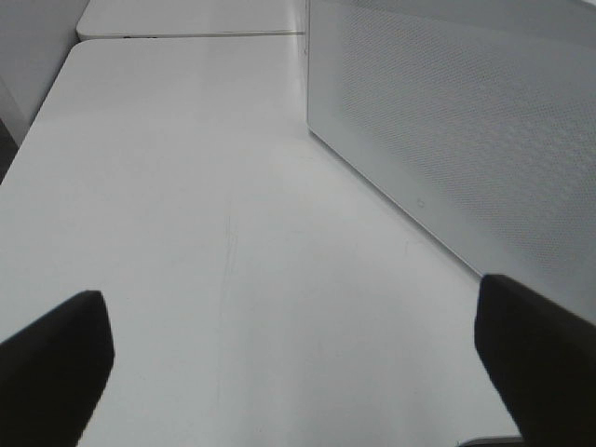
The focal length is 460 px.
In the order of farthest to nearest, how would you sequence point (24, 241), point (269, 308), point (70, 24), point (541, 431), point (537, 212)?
point (70, 24)
point (24, 241)
point (269, 308)
point (537, 212)
point (541, 431)

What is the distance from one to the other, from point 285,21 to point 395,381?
548 millimetres

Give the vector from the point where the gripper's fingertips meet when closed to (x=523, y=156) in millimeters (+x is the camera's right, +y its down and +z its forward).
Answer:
(150, -62, 185)

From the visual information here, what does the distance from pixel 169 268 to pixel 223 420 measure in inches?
5.67

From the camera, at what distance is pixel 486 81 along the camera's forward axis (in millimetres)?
304

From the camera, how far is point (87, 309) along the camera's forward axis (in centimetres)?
10.8

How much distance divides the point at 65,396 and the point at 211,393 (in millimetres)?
270

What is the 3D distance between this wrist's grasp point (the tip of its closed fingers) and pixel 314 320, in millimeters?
272

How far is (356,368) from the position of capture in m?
0.357

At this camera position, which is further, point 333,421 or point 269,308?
point 269,308

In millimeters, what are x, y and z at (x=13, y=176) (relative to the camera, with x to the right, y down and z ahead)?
(-308, -29, 505)

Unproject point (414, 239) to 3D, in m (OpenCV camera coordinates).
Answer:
(0.112, 0.035, 0.434)

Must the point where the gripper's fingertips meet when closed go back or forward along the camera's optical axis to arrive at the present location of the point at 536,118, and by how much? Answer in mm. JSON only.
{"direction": "forward", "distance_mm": 165}

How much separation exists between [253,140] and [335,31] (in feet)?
0.549

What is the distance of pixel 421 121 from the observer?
0.372 metres

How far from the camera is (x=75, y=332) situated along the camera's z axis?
0.338 ft

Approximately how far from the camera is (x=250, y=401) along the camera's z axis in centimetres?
34.3

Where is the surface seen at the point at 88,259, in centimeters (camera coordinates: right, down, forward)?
(-19.4, 5.2, 43.1)

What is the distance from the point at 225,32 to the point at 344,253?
424mm

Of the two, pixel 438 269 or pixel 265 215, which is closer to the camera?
pixel 438 269

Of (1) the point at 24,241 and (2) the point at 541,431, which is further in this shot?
(1) the point at 24,241

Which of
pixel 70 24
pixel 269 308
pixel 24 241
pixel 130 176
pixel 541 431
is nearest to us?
pixel 541 431

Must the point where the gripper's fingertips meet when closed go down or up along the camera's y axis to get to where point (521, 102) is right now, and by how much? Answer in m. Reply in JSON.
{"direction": "up", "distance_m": 0.094}

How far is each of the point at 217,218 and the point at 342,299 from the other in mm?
150

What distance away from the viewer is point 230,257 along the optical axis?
16.82 inches

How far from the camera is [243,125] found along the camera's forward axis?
0.549 meters

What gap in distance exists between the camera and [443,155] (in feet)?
1.206
